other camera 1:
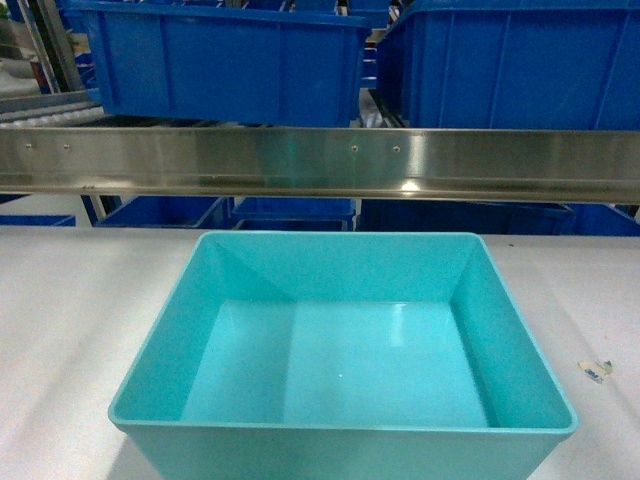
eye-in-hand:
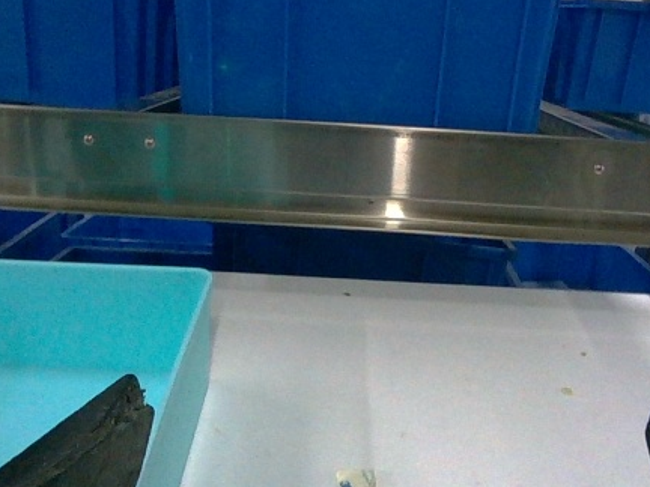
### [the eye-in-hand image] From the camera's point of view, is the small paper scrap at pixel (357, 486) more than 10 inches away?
yep

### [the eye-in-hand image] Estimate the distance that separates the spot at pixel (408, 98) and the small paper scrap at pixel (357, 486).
12.9 inches

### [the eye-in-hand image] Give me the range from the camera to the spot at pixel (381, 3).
20.0 inches

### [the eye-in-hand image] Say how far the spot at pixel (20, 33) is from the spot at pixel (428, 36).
17.1 inches

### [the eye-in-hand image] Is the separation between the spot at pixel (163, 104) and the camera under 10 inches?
nope

